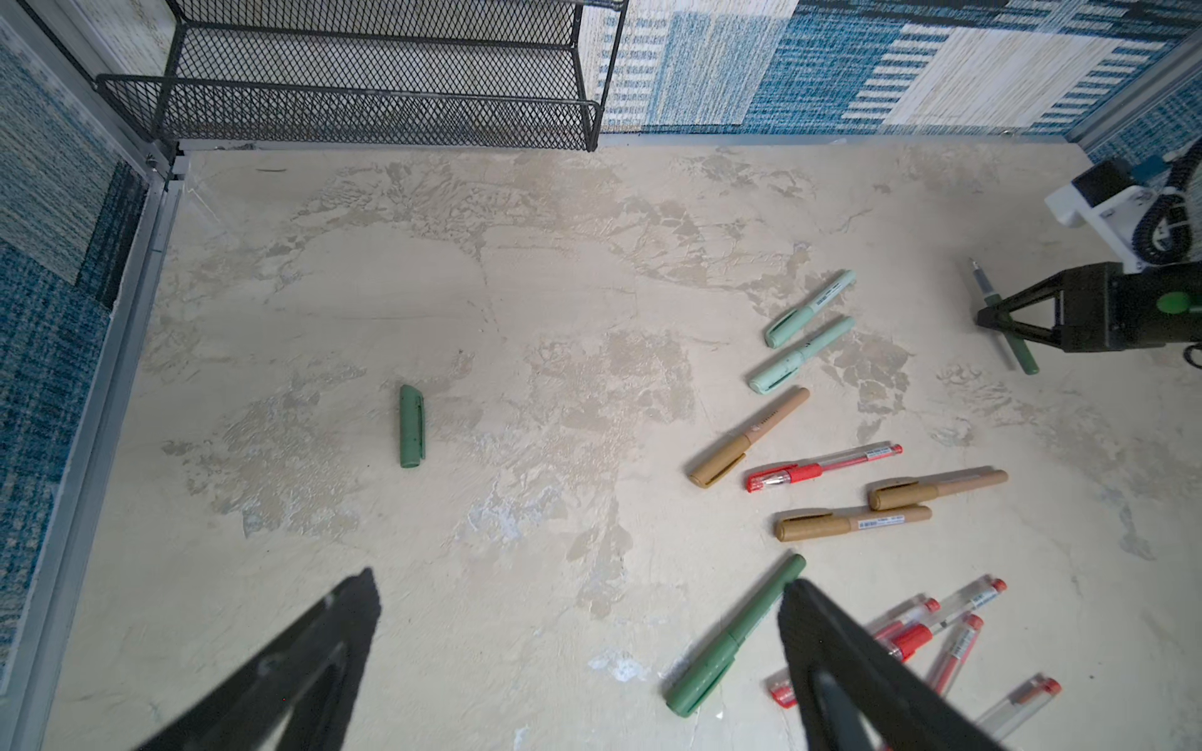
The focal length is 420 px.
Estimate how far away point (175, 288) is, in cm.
33.7
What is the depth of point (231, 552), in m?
0.27
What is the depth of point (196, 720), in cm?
6.1
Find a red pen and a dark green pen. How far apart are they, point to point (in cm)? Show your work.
Red pen: at (782, 475), depth ≈ 33.3 cm
Dark green pen: at (715, 661), depth ≈ 27.4 cm
Offset across the image ≈ 12.2 cm
Depth offset = 33.3 - 27.4 = 5.9 cm
Total distance = √(offset across the image² + depth offset²) = √(12.2² + 5.9²) = 13.6 cm
